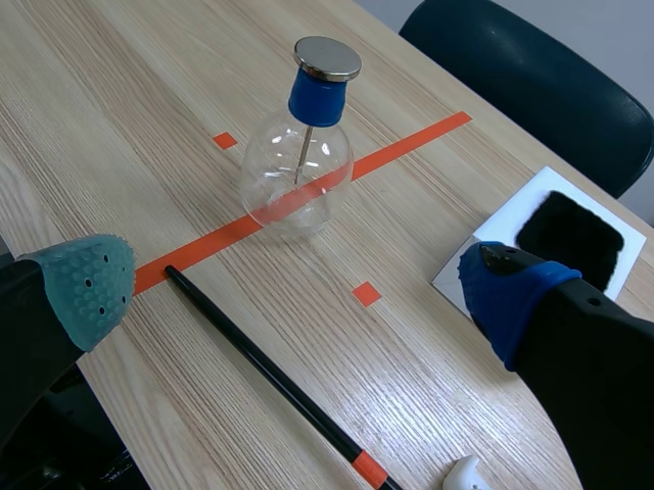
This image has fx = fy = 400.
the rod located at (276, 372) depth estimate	28.1 centimeters
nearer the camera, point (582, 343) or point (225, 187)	point (582, 343)
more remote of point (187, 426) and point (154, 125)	point (154, 125)
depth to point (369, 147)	46.1 centimeters
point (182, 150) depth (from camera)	39.0 centimeters
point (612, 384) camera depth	6.5 centimeters
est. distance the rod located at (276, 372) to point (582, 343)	23.7 centimeters
